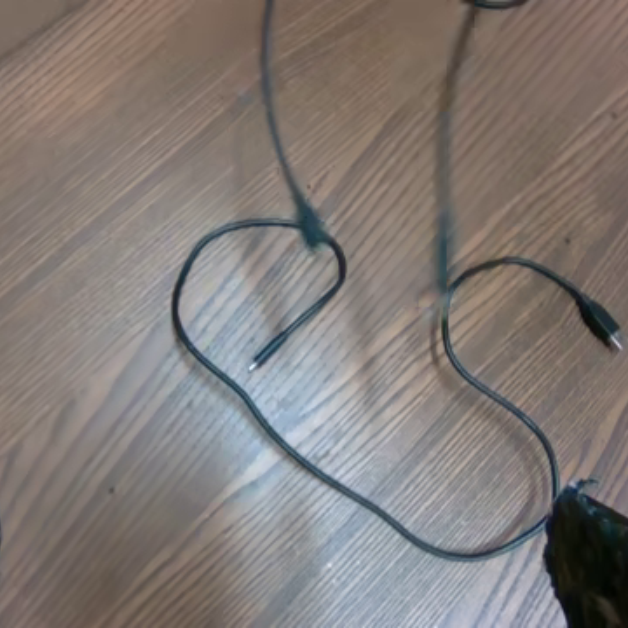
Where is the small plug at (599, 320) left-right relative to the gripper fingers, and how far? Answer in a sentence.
Taken left-right from the claw, the small plug at (599, 320) is located 24.9cm right.
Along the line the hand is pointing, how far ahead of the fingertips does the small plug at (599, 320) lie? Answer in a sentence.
Looking down the gripper's axis, the fingertips are behind the small plug at (599, 320) by 32.6cm.
